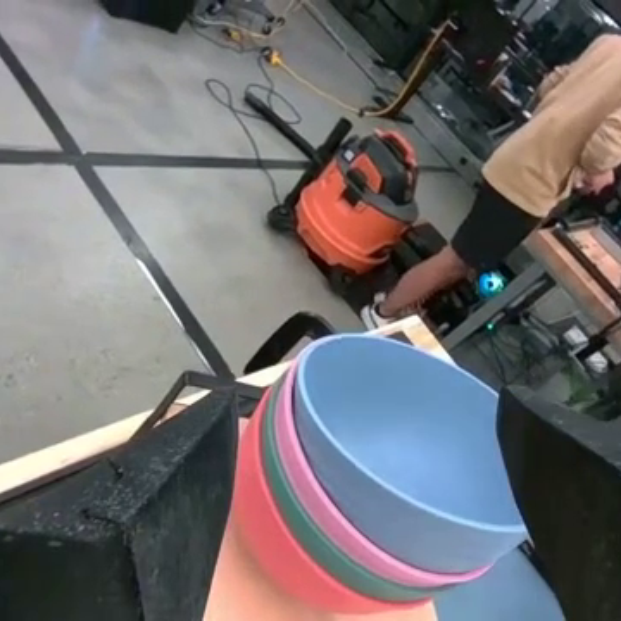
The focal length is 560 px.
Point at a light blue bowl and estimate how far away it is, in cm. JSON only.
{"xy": [395, 414], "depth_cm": 33.5}
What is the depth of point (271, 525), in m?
0.27
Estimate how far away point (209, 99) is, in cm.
274.4
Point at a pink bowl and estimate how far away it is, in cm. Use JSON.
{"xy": [366, 552], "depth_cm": 24.1}
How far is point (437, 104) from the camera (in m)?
4.46
